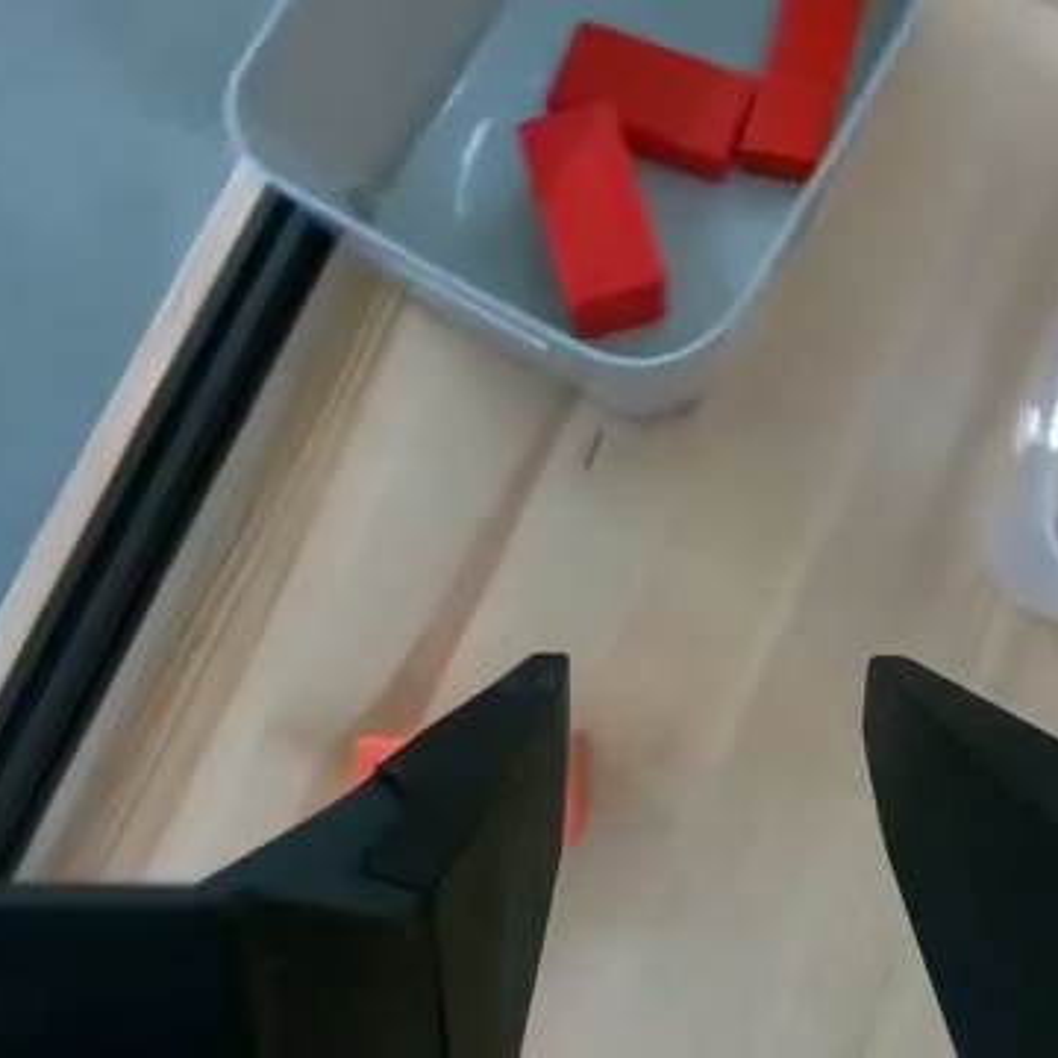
**right or left: where does the crimson block seen at (789, 113) have to go to get to the red block seen at (592, 207)?**
left

**From what you can see, is the red block seen at (592, 207) narrow enough to fit between fingers opened to 5 cm? Yes or no?**
Yes.

